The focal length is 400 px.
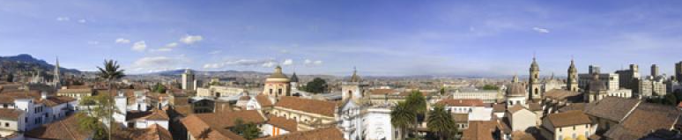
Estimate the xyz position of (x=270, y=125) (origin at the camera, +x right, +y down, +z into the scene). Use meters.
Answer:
(-7.55, 5.90, 42.27)

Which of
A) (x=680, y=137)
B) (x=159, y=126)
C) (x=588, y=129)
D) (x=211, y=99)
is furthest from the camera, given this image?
(x=211, y=99)

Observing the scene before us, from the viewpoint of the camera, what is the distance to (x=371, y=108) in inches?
1653

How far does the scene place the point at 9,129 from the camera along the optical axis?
31.8 m

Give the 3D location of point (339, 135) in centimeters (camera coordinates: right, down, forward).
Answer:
(-11, 522, 3180)

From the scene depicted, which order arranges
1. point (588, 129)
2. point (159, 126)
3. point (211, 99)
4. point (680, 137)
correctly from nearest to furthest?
point (680, 137)
point (159, 126)
point (588, 129)
point (211, 99)

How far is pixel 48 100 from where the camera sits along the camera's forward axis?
39.1 meters

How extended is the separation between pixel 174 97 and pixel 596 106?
172ft

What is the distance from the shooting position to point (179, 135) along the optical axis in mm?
41857

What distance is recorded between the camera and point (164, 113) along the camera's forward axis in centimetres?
3867

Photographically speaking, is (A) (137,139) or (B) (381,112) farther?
(B) (381,112)

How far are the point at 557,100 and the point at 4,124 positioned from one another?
7110cm

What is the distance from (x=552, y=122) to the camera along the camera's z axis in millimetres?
41492

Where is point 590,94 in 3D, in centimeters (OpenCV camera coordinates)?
(3958, 390, 6283)

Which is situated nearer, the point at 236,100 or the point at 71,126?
the point at 71,126

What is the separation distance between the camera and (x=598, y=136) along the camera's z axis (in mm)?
41577

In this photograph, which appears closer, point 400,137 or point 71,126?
point 71,126

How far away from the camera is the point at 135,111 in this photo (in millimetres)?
43146

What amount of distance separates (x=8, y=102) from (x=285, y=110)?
26.5m

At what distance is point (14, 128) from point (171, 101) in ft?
70.1

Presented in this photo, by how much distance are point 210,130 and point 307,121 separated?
9.48m

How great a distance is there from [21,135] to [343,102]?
2588cm

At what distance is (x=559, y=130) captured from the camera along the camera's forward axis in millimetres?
40804
